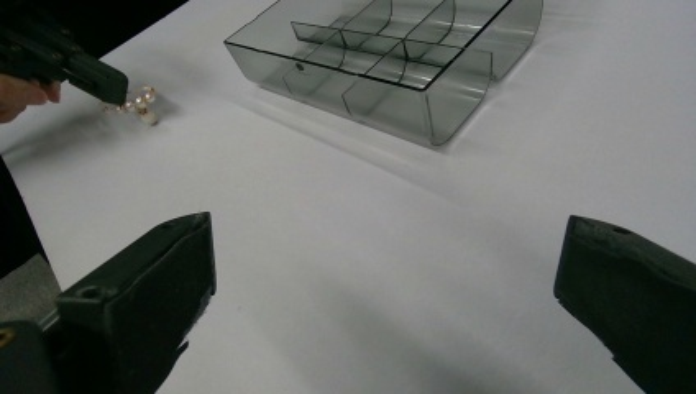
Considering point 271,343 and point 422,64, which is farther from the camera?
point 422,64

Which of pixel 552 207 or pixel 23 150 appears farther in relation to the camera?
pixel 23 150

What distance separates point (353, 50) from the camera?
0.271m

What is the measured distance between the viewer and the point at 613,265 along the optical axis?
0.212ft

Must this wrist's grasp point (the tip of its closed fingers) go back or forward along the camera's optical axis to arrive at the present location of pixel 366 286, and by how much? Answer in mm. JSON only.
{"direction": "forward", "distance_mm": 52}

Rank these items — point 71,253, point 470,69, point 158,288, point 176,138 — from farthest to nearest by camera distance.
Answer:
1. point 176,138
2. point 71,253
3. point 470,69
4. point 158,288

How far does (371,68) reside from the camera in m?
0.255

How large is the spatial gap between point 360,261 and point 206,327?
8.5cm

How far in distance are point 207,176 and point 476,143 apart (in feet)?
0.588

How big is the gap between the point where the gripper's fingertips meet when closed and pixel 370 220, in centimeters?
7.4

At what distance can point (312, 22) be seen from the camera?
0.314 m

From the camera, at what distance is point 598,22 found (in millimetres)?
223

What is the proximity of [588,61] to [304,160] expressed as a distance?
178mm

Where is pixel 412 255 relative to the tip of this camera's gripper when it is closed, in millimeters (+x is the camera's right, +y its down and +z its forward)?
(22, 19, 55)

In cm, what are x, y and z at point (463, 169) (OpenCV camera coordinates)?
(6.2, -1.5, 18.7)

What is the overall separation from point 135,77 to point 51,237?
21.4cm

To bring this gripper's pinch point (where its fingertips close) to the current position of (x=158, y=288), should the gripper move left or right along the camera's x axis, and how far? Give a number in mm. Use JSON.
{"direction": "left", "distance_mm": 44}

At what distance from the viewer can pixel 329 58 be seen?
0.284m

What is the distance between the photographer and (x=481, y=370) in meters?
0.131

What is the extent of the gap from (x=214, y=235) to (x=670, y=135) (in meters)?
0.240

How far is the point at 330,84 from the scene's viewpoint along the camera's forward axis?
211 mm

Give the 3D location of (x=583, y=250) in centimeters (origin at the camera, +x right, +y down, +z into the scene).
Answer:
(4.8, 1.0, 7.1)

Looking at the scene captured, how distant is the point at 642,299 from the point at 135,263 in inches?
3.52

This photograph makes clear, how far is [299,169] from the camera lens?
0.226 meters

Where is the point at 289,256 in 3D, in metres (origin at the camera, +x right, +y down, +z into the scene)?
(-0.030, 0.031, 0.188)

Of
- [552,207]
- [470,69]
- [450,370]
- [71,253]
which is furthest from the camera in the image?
[71,253]

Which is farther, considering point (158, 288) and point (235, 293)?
point (235, 293)
